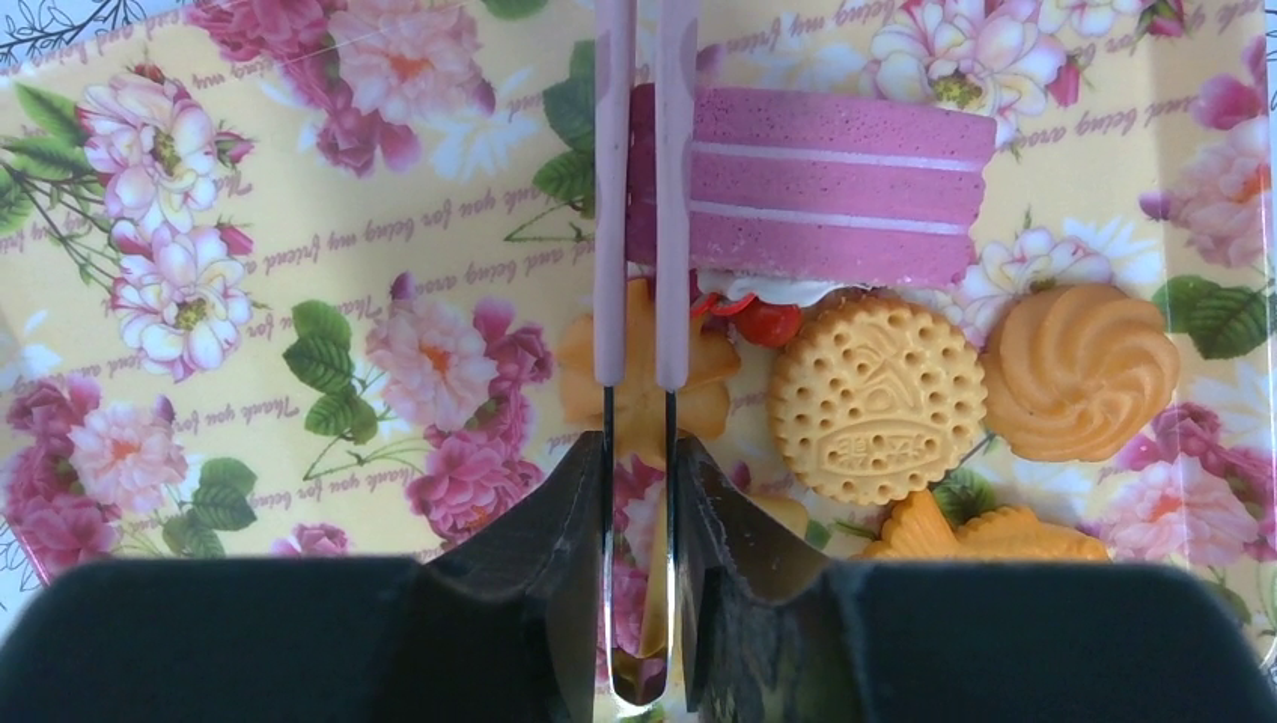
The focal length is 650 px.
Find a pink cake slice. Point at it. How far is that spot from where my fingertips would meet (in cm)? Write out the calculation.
Where the fingertips would meet: at (641, 449), depth ≈ 14.9 cm
Pink cake slice: at (836, 176), depth ≈ 11.9 cm
Ahead = object depth − fingertip depth = 11.9 − 14.9 = -3.0 cm
Right of the fingertips ≈ 3.6 cm
Down from the fingertips ≈ -5.3 cm
Total distance = √(ahead² + right² + down²) = √((-3.0)² + 3.6² + (-5.3)²) = 7.1 cm
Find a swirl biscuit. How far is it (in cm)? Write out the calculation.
Position in the image: (1078, 360)
Edges: (1081, 285), (1081, 460)
Apparent span = 460 − 285 = 175 px
True span ≈ 3.9 cm
Depth = focal length × true span / apparent span = 650 × 3.9 / 175 = 14.5 cm
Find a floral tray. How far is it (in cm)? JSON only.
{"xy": [298, 173], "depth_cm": 14.6}
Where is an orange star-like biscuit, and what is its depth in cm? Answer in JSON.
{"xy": [716, 360], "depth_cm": 14.7}
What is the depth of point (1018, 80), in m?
0.14
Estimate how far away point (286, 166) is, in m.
0.15
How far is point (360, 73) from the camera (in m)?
0.14
